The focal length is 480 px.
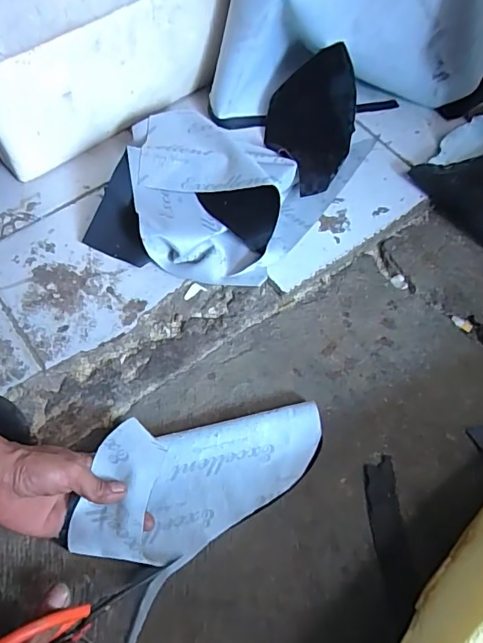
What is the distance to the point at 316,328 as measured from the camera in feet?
2.01

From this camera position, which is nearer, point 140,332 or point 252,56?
point 140,332

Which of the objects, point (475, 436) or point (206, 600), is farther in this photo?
point (475, 436)

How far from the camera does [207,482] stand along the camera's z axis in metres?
0.51

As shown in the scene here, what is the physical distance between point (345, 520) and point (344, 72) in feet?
1.94

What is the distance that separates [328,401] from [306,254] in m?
0.20

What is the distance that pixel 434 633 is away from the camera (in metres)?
0.37

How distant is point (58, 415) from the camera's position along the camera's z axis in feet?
1.74

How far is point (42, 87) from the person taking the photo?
0.58 metres

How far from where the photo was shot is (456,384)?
0.59 metres

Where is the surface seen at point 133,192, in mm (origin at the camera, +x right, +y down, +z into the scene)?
(-143, -168, 623)

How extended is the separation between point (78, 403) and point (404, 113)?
661 millimetres

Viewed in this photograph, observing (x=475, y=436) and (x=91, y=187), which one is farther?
(x=91, y=187)

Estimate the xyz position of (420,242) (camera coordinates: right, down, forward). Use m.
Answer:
(0.247, -0.108, 0.692)

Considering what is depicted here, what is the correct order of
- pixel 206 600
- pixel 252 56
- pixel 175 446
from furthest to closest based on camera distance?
pixel 252 56
pixel 175 446
pixel 206 600

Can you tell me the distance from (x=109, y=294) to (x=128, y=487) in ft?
0.82

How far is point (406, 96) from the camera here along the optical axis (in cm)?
78.0

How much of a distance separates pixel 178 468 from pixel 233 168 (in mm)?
382

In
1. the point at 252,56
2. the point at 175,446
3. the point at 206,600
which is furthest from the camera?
the point at 252,56

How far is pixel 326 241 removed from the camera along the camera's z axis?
0.66 metres

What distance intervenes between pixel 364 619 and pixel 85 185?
63.1cm

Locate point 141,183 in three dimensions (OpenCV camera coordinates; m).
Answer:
(-0.133, -0.179, 0.624)

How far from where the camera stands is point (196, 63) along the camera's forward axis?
28.06 inches
